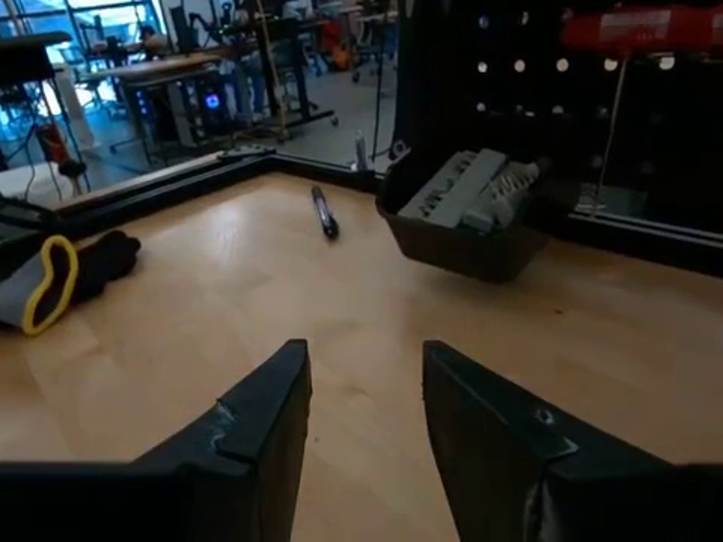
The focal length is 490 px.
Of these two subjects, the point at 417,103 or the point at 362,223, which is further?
the point at 362,223

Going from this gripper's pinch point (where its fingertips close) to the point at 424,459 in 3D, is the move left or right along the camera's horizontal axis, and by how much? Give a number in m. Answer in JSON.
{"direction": "right", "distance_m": 0.026}

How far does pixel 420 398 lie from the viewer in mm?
245

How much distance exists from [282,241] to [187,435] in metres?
0.374

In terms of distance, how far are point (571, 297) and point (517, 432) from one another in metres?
0.268

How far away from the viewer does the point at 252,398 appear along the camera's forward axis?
2.92 inches

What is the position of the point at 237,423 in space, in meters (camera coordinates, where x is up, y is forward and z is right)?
(-0.021, 0.066, -0.017)

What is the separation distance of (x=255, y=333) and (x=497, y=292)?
0.157 metres

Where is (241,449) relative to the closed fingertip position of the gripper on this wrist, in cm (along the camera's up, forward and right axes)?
(-0.3, -5.0, -1.6)

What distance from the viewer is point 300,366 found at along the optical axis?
8.9 cm

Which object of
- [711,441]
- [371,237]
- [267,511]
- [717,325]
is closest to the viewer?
[267,511]

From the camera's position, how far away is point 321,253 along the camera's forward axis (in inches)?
15.77

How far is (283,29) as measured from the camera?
3.830 m

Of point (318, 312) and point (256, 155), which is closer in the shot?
point (318, 312)

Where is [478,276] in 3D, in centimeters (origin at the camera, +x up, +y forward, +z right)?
(-0.3, 29.8, 6.9)

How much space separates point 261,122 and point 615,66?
4196 mm

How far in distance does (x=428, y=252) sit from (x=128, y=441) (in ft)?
0.651

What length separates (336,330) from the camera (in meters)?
0.302

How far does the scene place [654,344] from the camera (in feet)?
0.875

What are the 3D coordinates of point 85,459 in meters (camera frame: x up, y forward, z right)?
(-0.092, 0.224, -0.134)

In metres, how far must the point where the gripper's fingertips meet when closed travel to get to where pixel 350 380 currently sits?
0.156

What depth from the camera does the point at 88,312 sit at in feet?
1.149

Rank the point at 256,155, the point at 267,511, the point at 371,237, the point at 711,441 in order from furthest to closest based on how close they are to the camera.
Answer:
the point at 256,155 → the point at 371,237 → the point at 711,441 → the point at 267,511

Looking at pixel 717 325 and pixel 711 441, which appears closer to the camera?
pixel 711 441

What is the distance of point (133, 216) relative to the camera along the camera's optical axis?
20.60 inches

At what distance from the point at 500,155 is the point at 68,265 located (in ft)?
1.059

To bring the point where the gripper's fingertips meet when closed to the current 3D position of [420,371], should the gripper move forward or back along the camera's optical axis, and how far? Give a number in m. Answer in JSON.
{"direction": "forward", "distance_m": 0.153}
